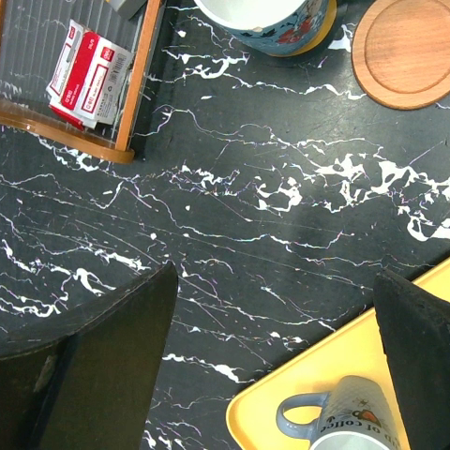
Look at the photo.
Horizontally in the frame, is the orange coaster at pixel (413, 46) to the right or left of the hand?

Right

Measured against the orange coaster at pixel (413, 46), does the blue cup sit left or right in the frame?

Left

